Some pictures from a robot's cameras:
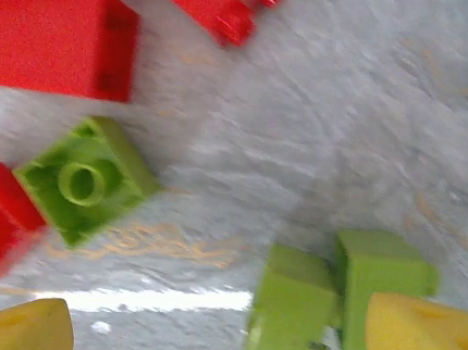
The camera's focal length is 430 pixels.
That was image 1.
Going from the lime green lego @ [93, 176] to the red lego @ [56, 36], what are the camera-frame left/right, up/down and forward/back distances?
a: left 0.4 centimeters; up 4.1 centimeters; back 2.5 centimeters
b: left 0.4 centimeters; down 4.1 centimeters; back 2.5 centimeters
a
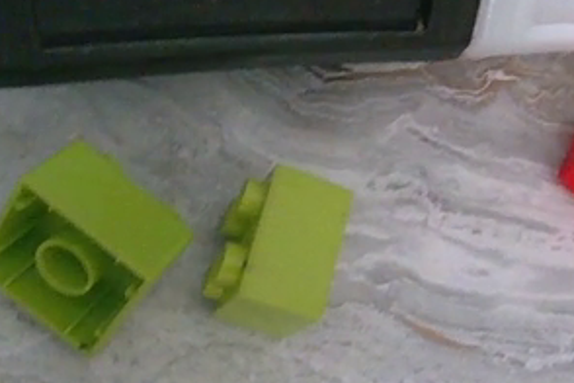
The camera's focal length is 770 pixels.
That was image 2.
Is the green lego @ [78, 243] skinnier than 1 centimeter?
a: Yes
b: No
b
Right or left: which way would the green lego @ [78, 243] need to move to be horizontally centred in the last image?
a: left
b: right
b
